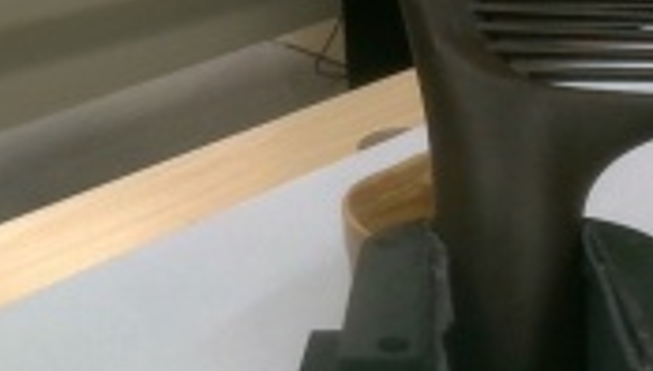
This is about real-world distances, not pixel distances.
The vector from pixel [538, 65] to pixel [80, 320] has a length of 28.7 centimetres.
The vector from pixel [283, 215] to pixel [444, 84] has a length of 31.2 centimetres.
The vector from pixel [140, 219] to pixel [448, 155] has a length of 37.2 centimetres.
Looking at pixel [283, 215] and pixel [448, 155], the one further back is pixel [283, 215].
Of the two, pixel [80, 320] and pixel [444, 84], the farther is pixel [80, 320].
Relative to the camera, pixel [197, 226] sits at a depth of 39.8 centimetres.
